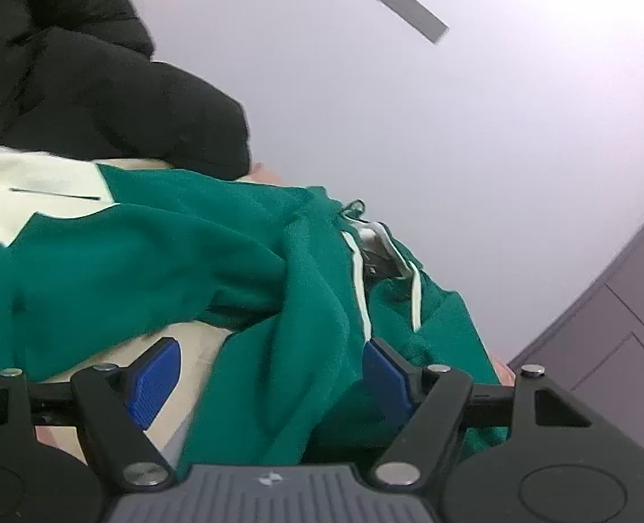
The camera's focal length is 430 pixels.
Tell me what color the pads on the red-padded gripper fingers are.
The pads are blue, not red.
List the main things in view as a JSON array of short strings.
["green garment with white trim", "black puffy item", "cream fabric", "gripper with blue pads", "plain pale wall", "brownish-grey paneled surface"]
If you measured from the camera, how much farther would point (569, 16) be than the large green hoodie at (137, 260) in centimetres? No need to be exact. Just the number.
96
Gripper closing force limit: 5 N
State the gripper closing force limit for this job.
5 N
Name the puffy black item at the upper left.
A puffer jacket or similar quilted item
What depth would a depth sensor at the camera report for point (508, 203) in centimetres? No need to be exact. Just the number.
161
